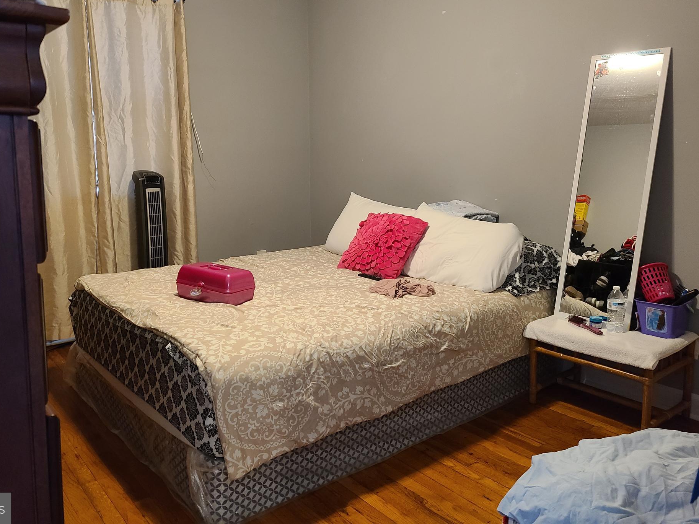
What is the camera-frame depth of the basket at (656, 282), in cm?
257.1
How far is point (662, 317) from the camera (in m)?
2.492
